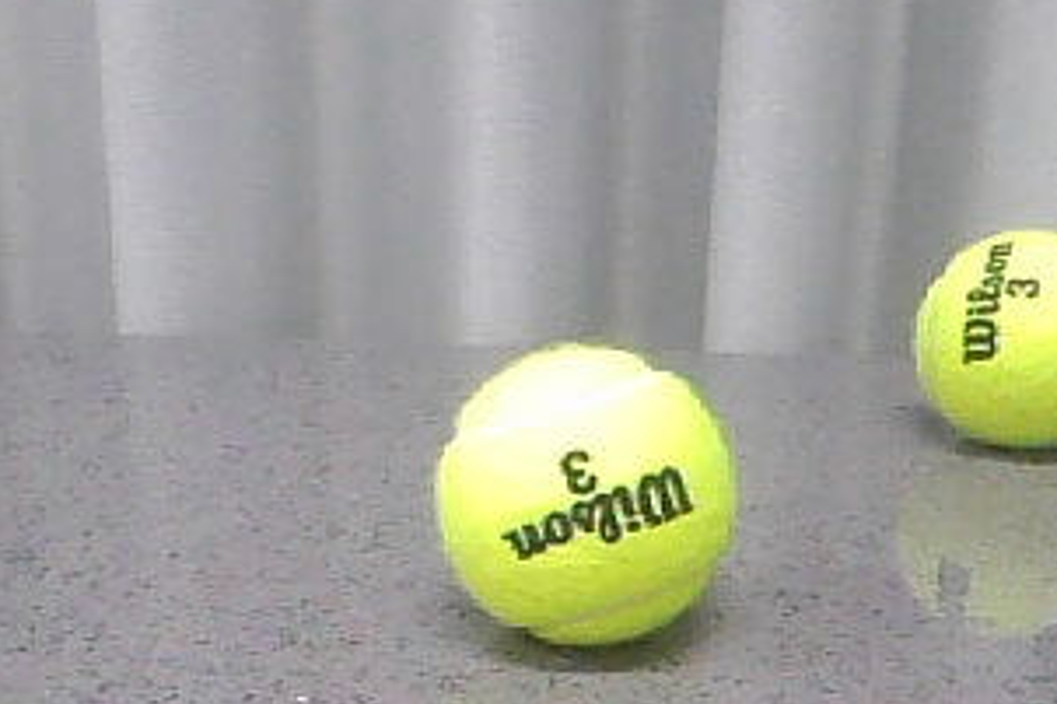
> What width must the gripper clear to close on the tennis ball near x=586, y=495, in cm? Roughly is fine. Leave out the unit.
7
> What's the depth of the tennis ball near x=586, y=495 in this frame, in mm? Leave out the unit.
363
